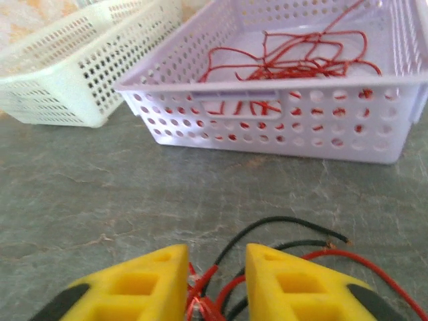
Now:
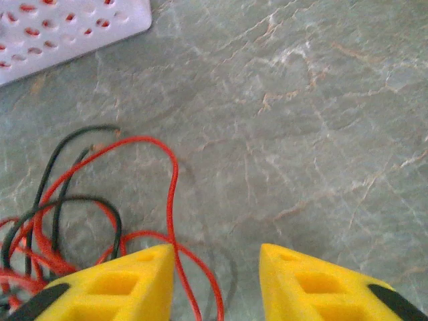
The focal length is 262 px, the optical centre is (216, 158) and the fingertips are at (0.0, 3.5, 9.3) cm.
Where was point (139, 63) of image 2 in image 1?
[371, 188]
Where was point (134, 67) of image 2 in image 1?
[363, 189]
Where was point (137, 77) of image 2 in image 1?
[366, 199]
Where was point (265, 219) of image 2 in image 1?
out of view
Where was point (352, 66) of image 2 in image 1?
out of view
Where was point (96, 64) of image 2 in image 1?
[321, 170]
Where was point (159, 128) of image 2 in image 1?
[387, 260]
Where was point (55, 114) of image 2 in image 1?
[264, 192]
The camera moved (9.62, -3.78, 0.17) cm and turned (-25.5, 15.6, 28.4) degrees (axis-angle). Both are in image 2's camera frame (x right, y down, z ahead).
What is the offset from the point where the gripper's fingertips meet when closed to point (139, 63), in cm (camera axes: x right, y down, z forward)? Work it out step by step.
In image 1: (371, 188)
Lens distortion: small
Without the rotation = (371, 188) rotated by (25.5, -15.6, -28.4) degrees = (266, 14)
Disparity in x = 266 - 139 = 127 px
Pixels from centre = 266 - 216 = 50 px
Depth = (focal length * move right - pixels from centre * move ahead) / disparity = (262 * 9.62 - 50 * 0.17) / 127 = (2520.44 - 8.5) / 127 = 2511.94 / 127 = 19.8 cm
Right of the camera = (x - centre x) * depth / focal length = (139 - 216) * 19.8 / 262 = -5.8 cm
Down from the camera = (y - centre y) * depth / focal length = (63 - 158) * 19.8 / 262 = -7.2 cm
From the fingertips = (right, down, depth) - fingertips = (-5.8, -7.2, 19.8) - (0.0, 3.5, 9.3) = (-5.8, -10.7, 10.5) cm
Would closing now pinch that exact spot? no
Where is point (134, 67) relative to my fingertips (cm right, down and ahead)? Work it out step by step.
In image 1: (363, 189)
Lens distortion: small
Without the rotation = (363, 189) rotated by (25.5, -15.6, -28.4) degrees = (259, 18)
Disparity in x = 259 - 134 = 125 px
Pixels from centre = 259 - 216 = 43 px
Depth = (focal length * move right - pixels from centre * move ahead) / disparity = (262 * 9.62 - 43 * 0.17) / 125 = (2520.44 - 7.31) / 125 = 2513.13 / 125 = 20.1 cm
Right of the camera = (x - centre x) * depth / focal length = (134 - 216) * 20.1 / 262 = -6.3 cm
Down from the camera = (y - centre y) * depth / focal length = (67 - 158) * 20.1 / 262 = -7.0 cm
From the fingertips = (right, down, depth) - fingertips = (-6.3, -7.0, 20.1) - (0.0, 3.5, 9.3) = (-6.3, -10.5, 10.8) cm
Would closing now pinch that exact spot? no
